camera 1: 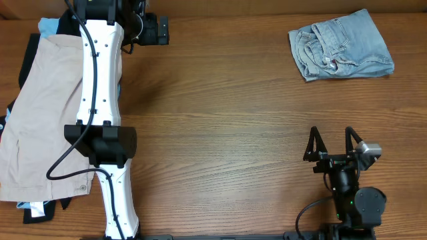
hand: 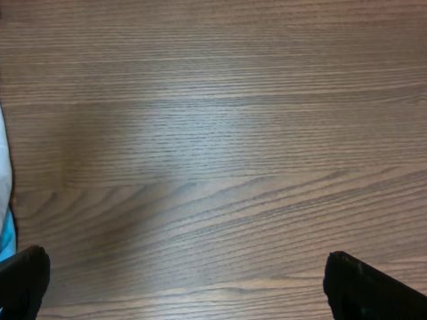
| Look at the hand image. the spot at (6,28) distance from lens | 27.0 cm. |
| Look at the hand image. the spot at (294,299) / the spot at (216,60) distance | 29.4 cm. |
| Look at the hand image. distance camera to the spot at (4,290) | 6.8 cm. |
